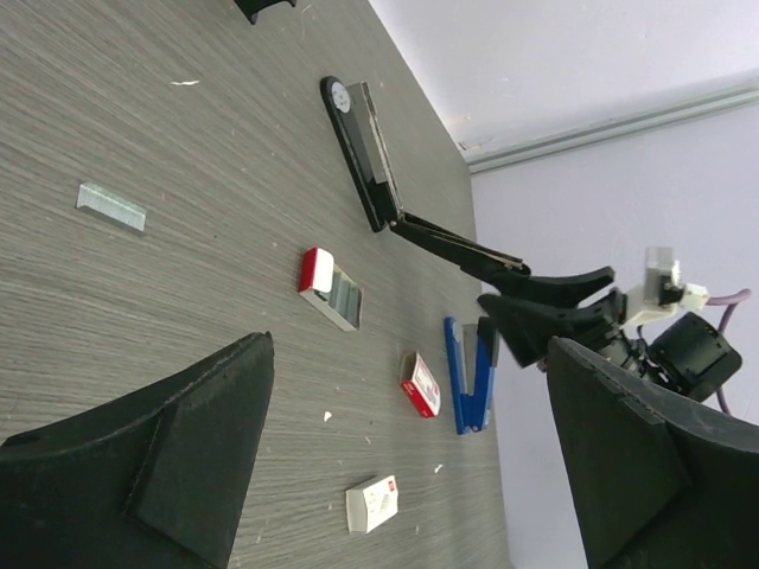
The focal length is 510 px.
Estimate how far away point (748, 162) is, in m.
0.833
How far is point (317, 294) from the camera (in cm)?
37.6
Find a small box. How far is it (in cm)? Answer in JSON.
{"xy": [374, 494], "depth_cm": 38.9}
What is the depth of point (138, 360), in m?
0.239
